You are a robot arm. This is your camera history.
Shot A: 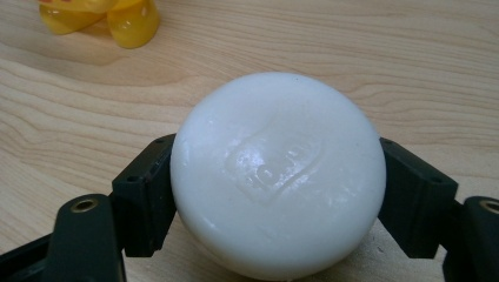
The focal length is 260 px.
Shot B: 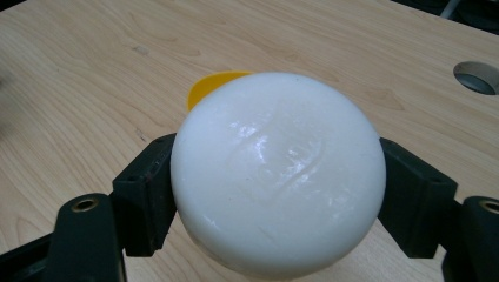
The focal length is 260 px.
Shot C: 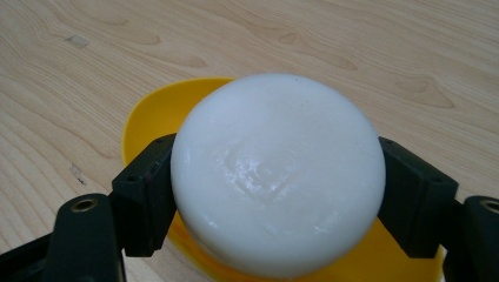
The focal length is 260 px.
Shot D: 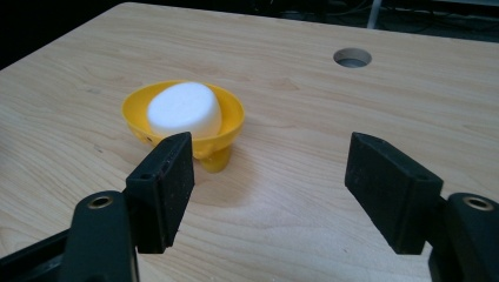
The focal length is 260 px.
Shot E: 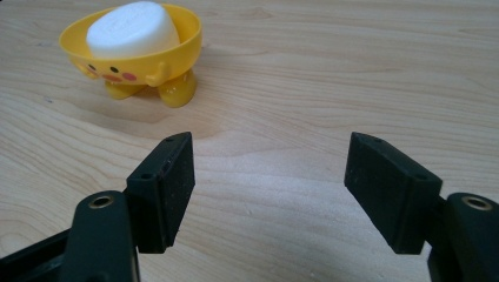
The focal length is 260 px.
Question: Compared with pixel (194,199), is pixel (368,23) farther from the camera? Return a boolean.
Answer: True

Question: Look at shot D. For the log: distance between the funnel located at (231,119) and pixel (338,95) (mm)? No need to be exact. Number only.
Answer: 143

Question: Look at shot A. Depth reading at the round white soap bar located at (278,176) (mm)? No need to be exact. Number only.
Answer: 70

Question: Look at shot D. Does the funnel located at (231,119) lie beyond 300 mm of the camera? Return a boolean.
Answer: False

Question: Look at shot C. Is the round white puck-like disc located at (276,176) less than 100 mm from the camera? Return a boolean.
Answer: True

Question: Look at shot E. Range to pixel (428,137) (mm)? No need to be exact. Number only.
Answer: 164

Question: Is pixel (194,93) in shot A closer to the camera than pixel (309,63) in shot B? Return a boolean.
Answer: True

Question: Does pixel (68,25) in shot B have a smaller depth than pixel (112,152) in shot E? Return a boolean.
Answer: False

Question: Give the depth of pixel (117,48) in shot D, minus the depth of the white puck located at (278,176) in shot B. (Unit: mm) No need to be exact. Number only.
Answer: 377

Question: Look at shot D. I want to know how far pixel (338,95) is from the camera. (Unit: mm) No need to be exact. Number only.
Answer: 303

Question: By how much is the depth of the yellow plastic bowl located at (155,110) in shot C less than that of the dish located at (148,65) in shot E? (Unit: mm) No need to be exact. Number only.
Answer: 57

